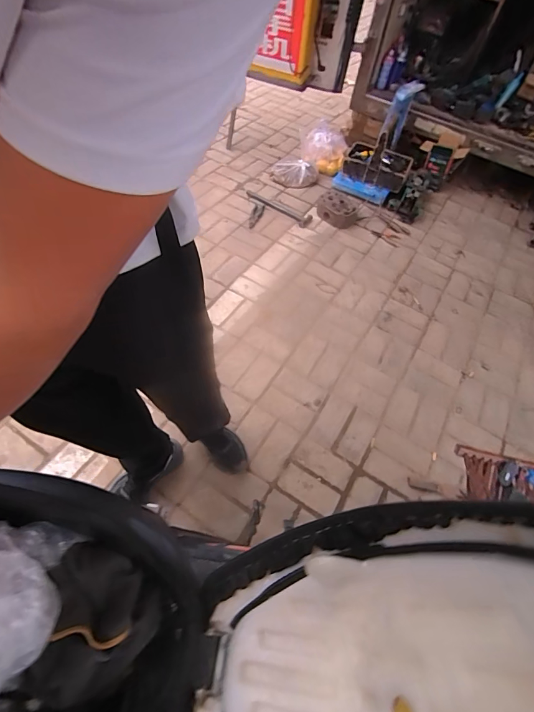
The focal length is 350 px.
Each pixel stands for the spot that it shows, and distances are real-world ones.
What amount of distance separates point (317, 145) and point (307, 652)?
7.293 feet

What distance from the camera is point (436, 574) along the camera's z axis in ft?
0.900

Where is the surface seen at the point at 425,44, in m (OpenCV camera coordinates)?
(0.890, -1.751, 1.990)

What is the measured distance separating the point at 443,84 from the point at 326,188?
0.874 m

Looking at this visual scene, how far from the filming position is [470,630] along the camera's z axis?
23.8 cm

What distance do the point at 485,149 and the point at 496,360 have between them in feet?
3.982

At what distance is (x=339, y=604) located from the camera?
368mm

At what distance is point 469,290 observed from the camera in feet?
5.258

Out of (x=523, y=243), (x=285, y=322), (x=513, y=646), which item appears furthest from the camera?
(x=523, y=243)

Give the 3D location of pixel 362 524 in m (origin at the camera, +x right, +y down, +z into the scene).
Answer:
(0.095, 0.168, 0.353)

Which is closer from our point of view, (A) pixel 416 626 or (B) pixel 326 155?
(A) pixel 416 626

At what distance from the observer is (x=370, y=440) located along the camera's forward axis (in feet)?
3.832

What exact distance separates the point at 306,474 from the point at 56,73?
1.082 metres

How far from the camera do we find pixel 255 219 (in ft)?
5.716

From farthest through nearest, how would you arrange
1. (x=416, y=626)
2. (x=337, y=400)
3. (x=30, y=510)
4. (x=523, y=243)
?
(x=523, y=243) > (x=337, y=400) > (x=30, y=510) > (x=416, y=626)

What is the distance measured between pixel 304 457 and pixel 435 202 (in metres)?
1.675

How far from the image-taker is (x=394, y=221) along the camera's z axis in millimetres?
1838

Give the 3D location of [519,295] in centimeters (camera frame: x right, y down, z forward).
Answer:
(115.2, -27.4, 161.7)

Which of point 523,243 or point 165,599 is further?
point 523,243

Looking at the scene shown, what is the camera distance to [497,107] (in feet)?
6.313

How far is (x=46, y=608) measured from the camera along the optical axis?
327mm

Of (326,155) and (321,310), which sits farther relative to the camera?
(326,155)

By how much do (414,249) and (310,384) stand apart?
980 mm
